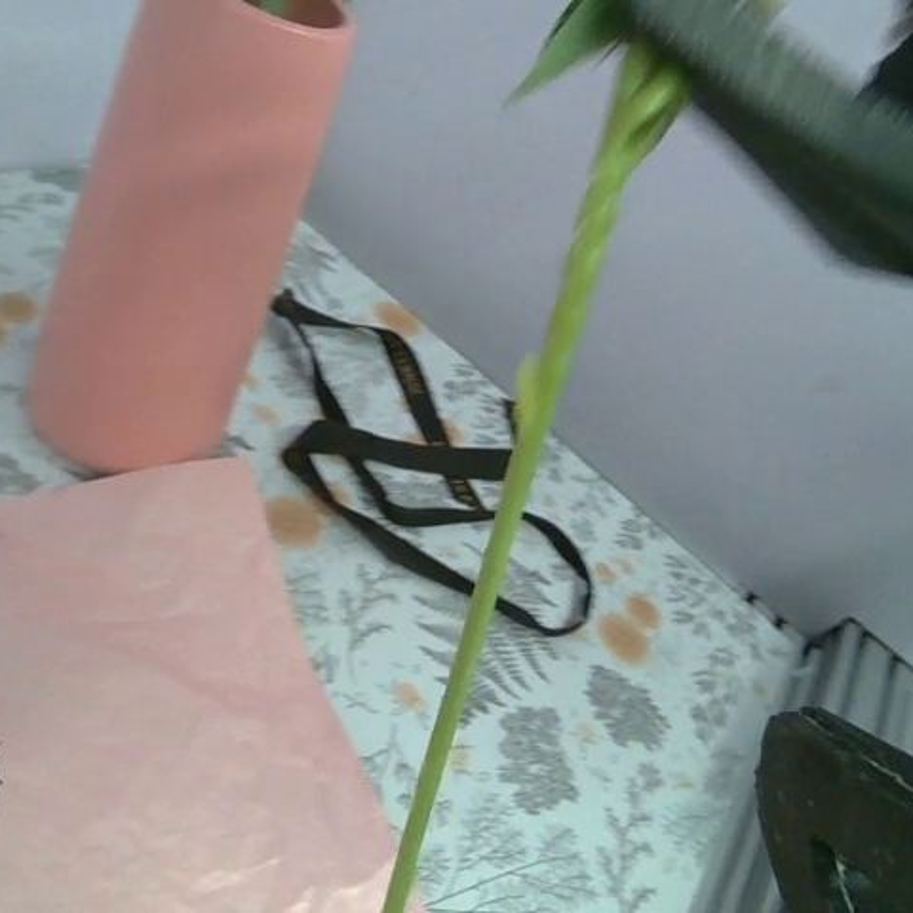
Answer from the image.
I need to center on the paper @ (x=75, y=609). Shift left or right?
left
Relative to my gripper, is the vase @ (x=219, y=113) on the left or the right?
left
Still short of the paper after the jaws advance 140 millimeters straight ahead?
Yes
What's the distance to the vase from the camera position in millimeters? Digits only.
346
By how much, and which way, is the fuzzy green stem @ (x=651, y=96) off to the side of the gripper in millimeters?
43 right
Determine the vertical component, in the gripper camera image, of the fuzzy green stem @ (x=651, y=96)'s offset from the gripper's pointing line. Measure in millimeters.
68 up
